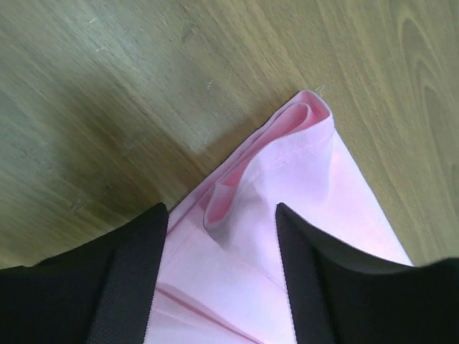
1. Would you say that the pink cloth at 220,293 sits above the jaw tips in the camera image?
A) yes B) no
B)
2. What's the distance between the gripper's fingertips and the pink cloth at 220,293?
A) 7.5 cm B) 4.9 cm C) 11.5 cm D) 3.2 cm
A)
